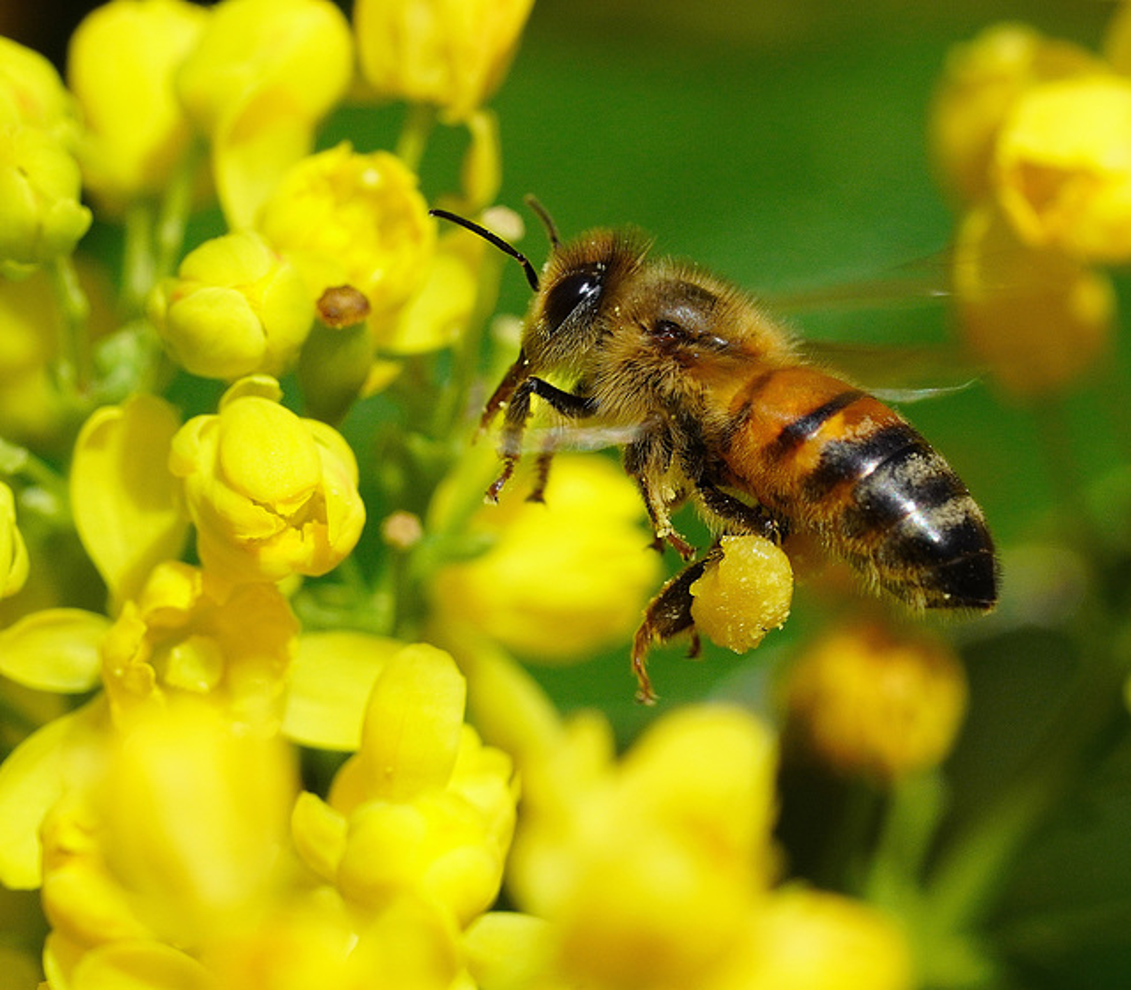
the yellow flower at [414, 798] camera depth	6.4 cm.
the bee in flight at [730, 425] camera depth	7.0 cm.
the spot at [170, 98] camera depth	7.7 cm.
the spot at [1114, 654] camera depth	8.3 cm.
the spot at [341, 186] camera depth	7.2 cm.
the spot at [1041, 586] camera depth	9.9 cm.
